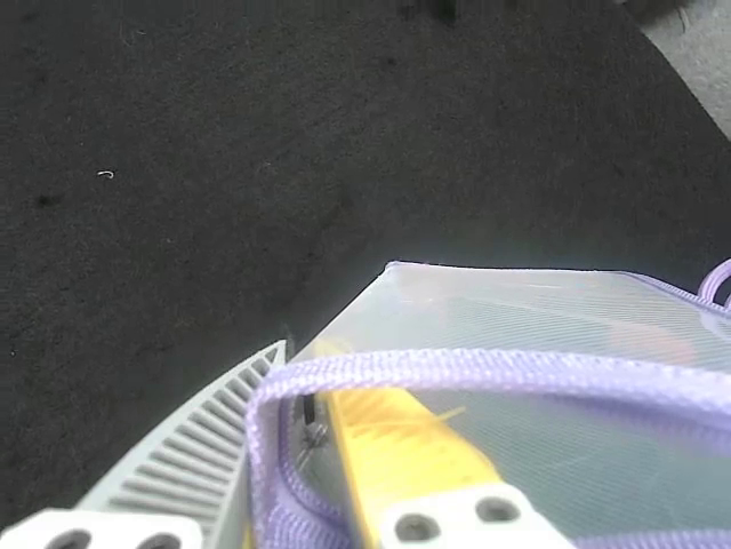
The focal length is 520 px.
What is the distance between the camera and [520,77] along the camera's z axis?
0.944 ft

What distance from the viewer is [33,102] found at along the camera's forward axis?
260 mm

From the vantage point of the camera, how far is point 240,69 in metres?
0.272

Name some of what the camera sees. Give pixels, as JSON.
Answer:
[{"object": "pouch", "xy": [548, 332]}]

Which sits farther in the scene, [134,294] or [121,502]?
[134,294]

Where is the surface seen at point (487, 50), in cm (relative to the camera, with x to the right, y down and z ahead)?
(7.4, -11.9, 28.8)

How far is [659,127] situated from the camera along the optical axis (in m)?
0.293

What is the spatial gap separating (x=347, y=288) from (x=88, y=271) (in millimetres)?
126

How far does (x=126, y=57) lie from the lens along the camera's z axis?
0.267 metres

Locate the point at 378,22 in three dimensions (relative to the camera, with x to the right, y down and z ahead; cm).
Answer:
(1.4, -13.3, 28.5)

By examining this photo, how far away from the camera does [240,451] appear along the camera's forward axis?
9.4 centimetres

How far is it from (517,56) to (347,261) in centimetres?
15.0

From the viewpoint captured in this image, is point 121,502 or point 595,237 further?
point 595,237

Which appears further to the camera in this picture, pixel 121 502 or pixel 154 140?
pixel 154 140

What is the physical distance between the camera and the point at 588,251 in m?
0.279

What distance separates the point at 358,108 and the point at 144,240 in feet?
0.421

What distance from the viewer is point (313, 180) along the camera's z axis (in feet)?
0.879

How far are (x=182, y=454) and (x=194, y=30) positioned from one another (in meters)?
0.245
